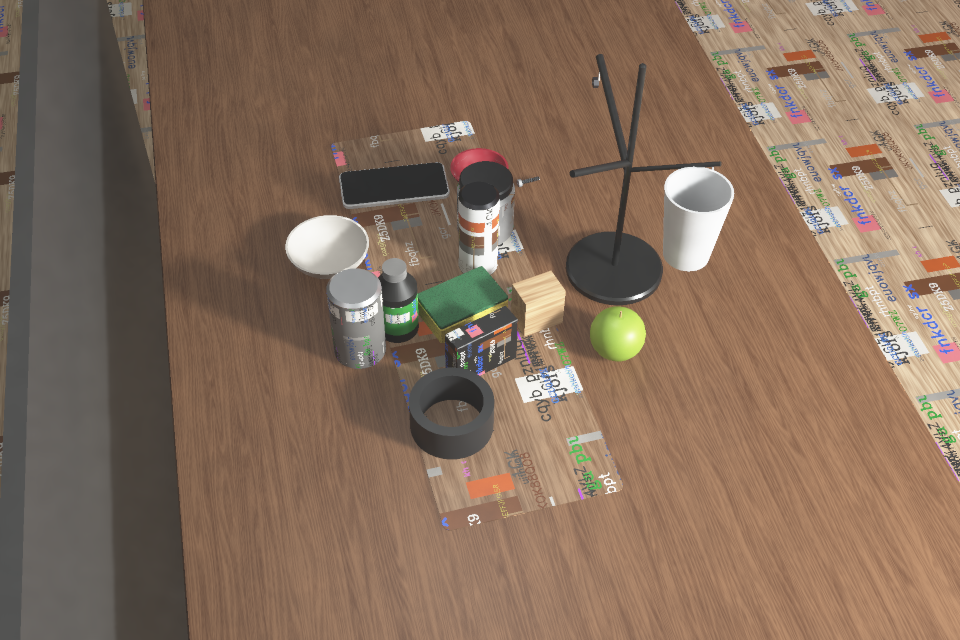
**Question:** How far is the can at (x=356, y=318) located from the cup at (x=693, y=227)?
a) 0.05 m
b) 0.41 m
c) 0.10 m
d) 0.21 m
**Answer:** b

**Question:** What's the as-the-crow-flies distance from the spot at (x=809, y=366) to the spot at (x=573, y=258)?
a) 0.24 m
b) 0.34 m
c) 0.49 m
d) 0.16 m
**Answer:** b

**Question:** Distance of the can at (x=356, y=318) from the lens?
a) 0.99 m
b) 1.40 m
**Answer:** b

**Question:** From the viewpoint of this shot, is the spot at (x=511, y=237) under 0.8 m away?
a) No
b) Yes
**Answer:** a

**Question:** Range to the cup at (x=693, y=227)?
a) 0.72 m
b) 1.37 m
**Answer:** b

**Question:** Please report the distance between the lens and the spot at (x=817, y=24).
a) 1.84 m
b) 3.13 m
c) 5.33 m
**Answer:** b

